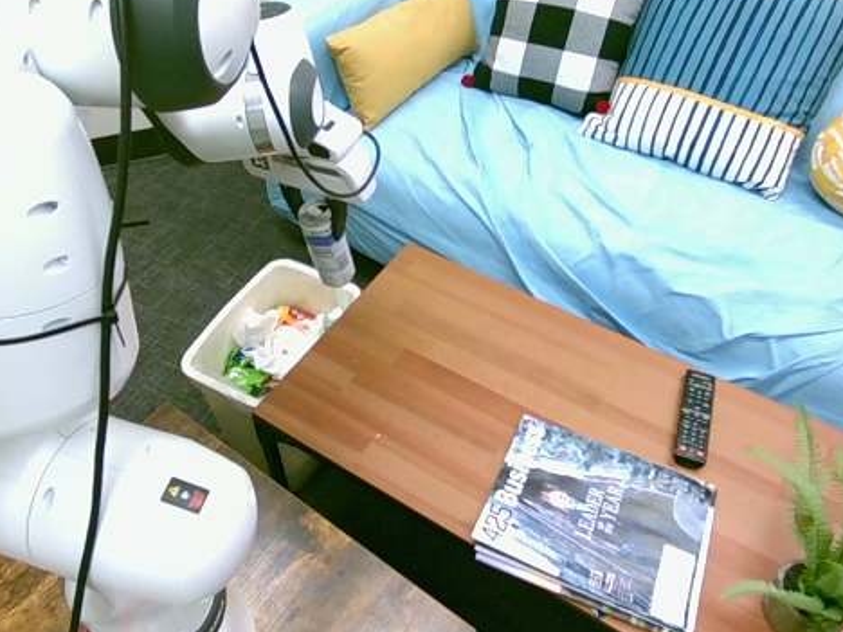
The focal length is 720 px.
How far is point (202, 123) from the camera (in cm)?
75.9
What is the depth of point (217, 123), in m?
0.76
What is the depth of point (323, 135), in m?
0.88
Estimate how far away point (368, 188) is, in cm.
92.9
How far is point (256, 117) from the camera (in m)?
0.76
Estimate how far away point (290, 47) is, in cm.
78.4
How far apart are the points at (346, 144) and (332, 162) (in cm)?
3.0
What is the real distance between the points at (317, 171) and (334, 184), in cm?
2.7
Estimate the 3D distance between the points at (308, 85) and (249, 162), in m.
0.26
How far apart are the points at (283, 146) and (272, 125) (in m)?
0.03
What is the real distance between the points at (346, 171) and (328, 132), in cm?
5.3
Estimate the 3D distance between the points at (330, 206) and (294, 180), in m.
0.06
